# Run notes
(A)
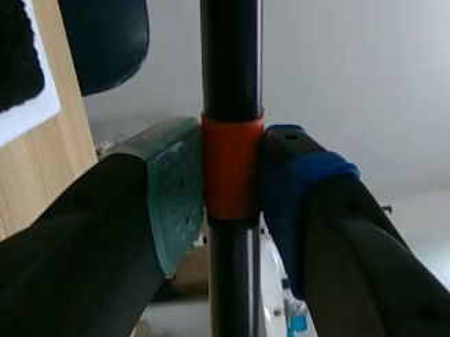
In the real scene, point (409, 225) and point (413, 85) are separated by 3.1 ft, point to point.
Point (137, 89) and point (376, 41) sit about 2.8 ft from each other.
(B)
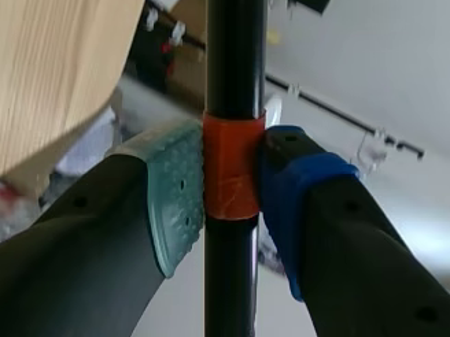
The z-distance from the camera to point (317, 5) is 5.4 ft.
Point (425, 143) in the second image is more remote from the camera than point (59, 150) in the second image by 1.8 ft.
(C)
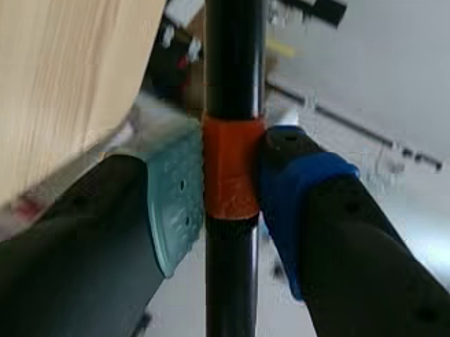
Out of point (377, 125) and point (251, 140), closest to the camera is point (251, 140).
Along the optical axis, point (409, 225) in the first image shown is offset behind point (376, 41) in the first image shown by 2.9 ft.
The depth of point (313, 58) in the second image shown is 7.4 ft.
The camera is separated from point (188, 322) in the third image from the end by 8.2 ft.
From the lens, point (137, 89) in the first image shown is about 6.4 ft away.
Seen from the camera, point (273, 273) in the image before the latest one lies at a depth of 7.6 ft.
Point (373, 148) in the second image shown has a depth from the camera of 7.9 ft.
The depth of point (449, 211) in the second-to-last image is 7.7 ft.
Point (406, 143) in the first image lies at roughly 7.4 ft from the camera.
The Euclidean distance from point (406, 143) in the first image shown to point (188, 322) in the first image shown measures 4.1 ft.
